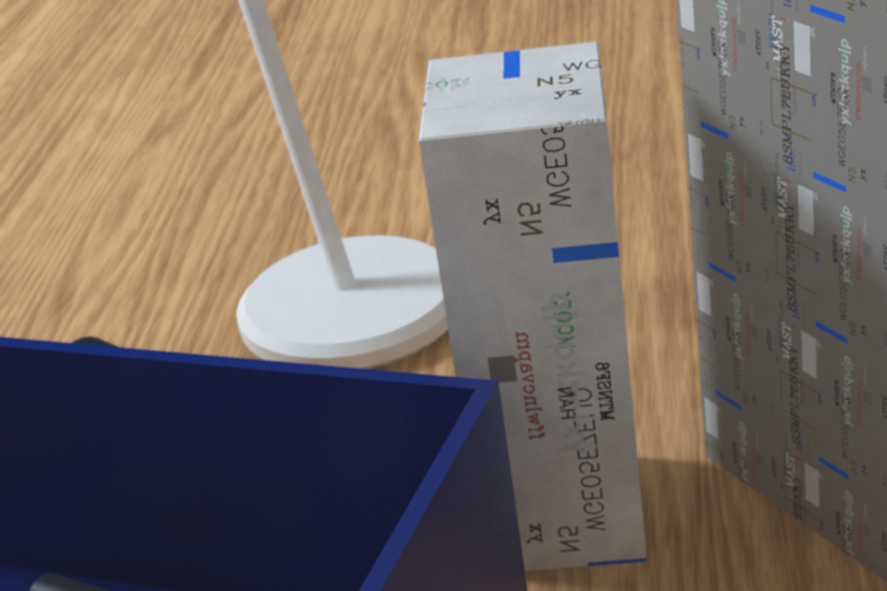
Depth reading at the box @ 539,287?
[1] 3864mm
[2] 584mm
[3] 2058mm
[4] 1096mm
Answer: 2
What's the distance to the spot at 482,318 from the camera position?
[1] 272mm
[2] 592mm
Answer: 2
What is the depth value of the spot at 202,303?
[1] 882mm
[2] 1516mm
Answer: 1
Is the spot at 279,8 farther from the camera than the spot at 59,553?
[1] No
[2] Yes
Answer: 2
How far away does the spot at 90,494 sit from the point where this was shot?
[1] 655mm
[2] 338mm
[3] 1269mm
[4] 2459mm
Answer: 1
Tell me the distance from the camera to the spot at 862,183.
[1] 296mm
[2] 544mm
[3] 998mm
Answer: 2
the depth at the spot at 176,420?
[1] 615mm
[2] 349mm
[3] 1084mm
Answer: 1
